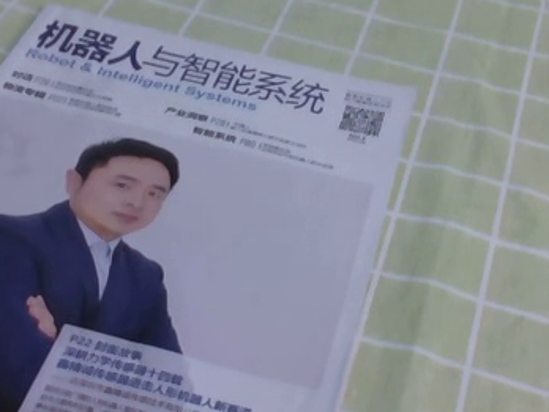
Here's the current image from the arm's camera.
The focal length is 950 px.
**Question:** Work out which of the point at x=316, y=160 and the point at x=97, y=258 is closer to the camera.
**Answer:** the point at x=97, y=258

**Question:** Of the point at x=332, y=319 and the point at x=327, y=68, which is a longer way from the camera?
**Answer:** the point at x=327, y=68

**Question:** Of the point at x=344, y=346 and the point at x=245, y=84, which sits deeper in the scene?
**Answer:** the point at x=245, y=84

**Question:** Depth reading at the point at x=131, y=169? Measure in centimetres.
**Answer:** 46.7 centimetres

